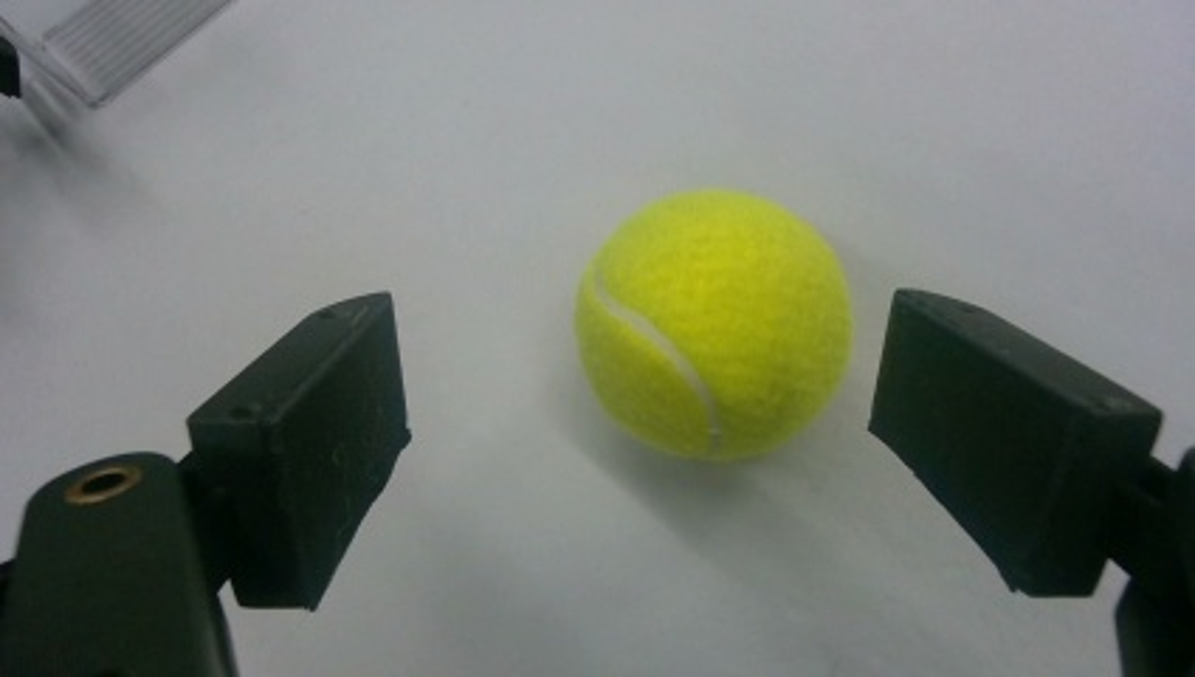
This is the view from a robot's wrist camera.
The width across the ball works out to 0.06 m.
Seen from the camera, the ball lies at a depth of 0.12 m.
